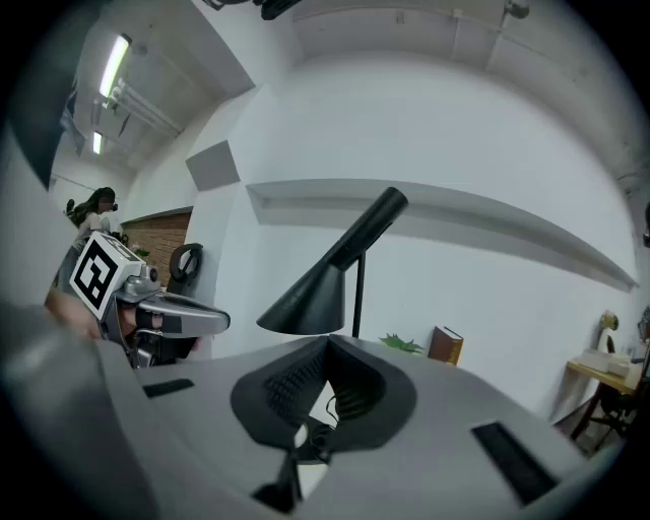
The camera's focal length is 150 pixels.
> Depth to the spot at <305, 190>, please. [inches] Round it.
Roughly 26 in.
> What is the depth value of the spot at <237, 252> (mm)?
Close to 673 mm.
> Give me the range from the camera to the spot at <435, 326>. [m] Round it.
0.51 m.
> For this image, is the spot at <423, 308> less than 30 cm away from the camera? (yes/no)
no
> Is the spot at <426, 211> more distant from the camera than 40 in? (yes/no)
no
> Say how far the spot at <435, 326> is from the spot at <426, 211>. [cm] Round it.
It comes to 48 cm.
